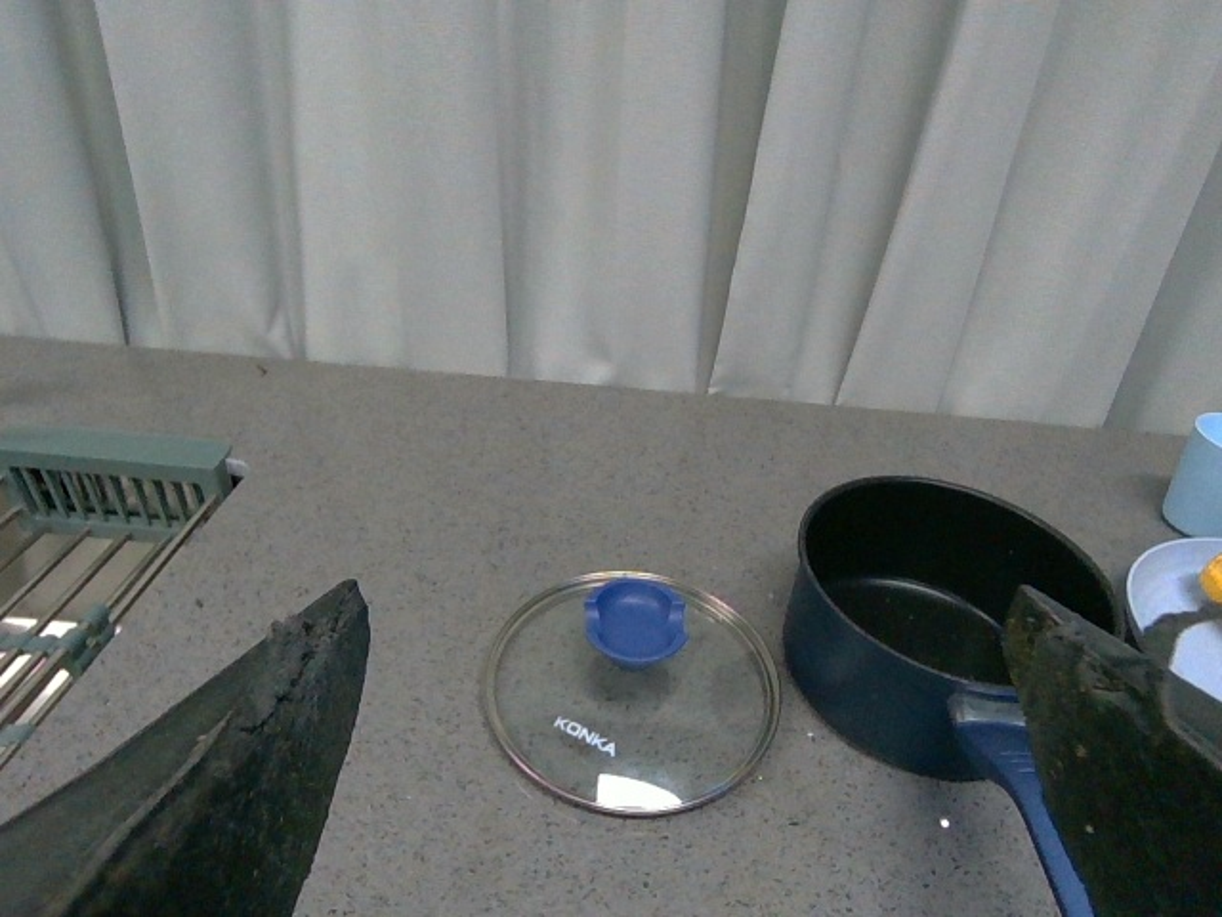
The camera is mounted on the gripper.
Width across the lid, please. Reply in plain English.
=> It measures about 0.168 metres.
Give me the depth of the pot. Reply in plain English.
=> Estimated at 0.502 metres.
